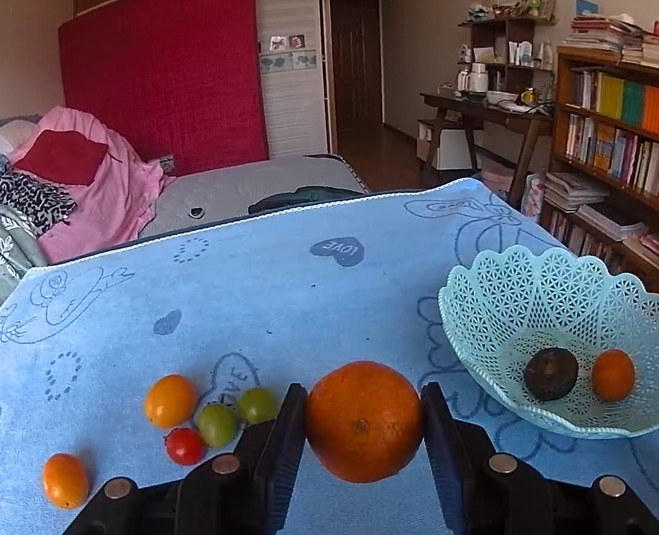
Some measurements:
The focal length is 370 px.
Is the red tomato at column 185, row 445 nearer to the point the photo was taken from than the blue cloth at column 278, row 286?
Yes.

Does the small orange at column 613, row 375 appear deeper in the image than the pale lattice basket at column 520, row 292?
No.

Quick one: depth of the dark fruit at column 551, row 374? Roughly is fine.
About 0.22 m.

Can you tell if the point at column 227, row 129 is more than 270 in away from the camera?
No.

